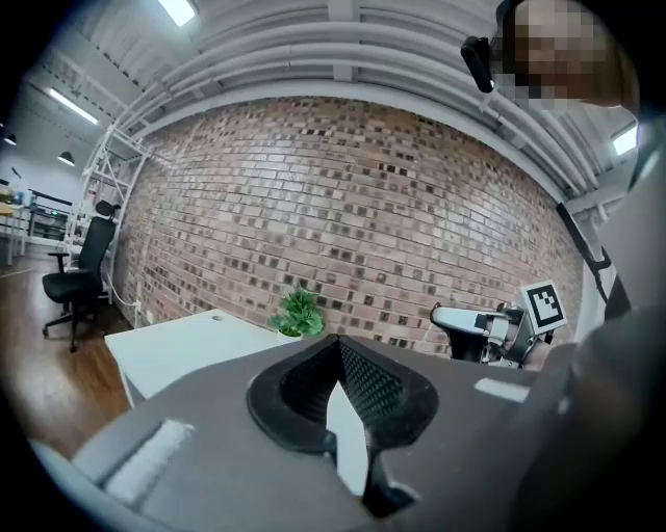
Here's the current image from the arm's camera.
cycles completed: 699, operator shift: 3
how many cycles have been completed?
699 cycles have been completed.
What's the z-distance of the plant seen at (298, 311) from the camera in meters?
0.600 meters
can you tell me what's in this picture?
it's a fisheye view past a black gripper of an indoor space with a brick wall, a white table, a green plant, a black office chair and a person with a blurred face on the right.
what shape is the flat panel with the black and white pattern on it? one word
square
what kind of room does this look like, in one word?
workshop
